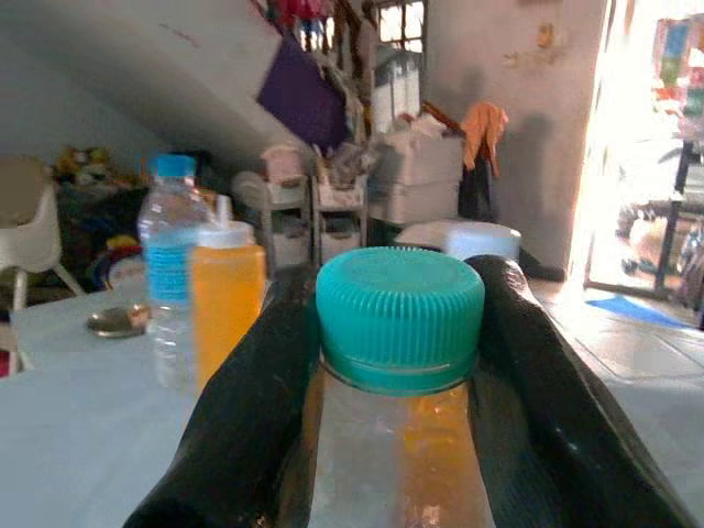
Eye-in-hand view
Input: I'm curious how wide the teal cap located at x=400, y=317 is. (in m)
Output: about 0.026 metres
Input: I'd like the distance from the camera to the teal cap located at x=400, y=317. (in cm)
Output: about 6.8 centimetres
